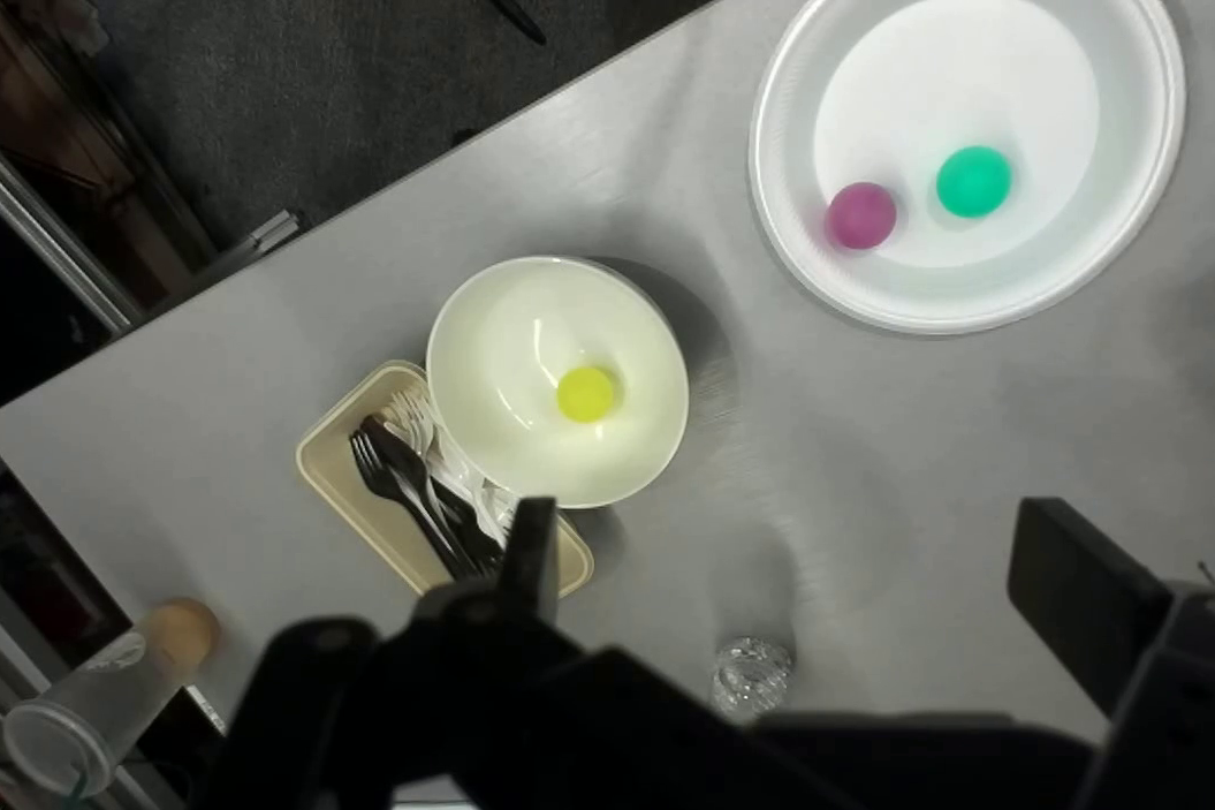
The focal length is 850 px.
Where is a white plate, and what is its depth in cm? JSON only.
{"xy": [913, 308], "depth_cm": 52.7}
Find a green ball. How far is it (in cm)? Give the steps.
Location: (973, 182)
Edge pixels: (974, 146), (974, 218)
Size in pixels = 218 - 146 = 72 px
Actual size ≈ 3.9 cm
Depth = focal length · actual size / size in pixels = 850 · 3.9 / 72 = 46.0 cm
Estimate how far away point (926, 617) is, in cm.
63.7
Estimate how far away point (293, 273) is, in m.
0.645
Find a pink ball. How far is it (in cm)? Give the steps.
Location: (862, 216)
Edge pixels: (826, 216), (896, 216)
Size in pixels = 896 - 826 = 70 px
Actual size ≈ 4.0 cm
Depth = focal length · actual size / size in pixels = 850 · 4.0 / 70 = 48.6 cm
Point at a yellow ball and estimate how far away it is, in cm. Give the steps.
Location: (585, 394)
Edge pixels: (556, 395), (617, 395)
Size in pixels = 617 - 556 = 61 px
Actual size ≈ 4.2 cm
Depth = focal length · actual size / size in pixels = 850 · 4.2 / 61 = 58.5 cm
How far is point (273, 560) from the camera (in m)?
0.781
